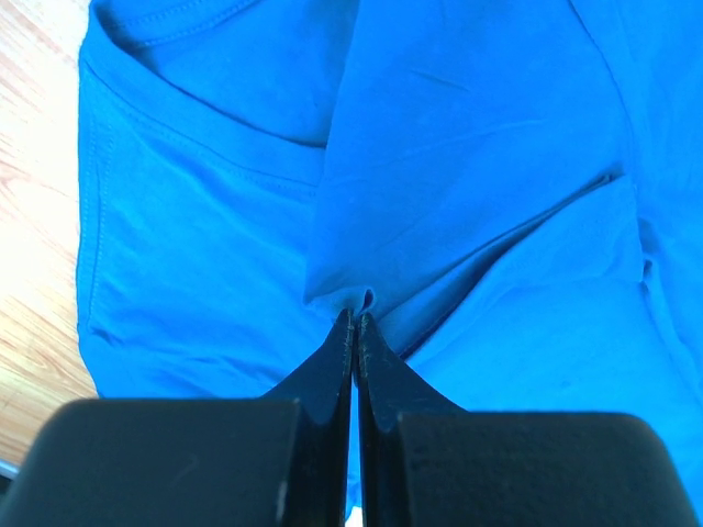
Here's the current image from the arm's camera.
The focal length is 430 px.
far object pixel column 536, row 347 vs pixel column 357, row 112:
Pixel column 536, row 347
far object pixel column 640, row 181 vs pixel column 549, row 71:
Pixel column 640, row 181
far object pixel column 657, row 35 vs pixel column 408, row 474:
Pixel column 657, row 35
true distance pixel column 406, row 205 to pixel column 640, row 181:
11.0 centimeters
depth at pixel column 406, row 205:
19.2 centimeters
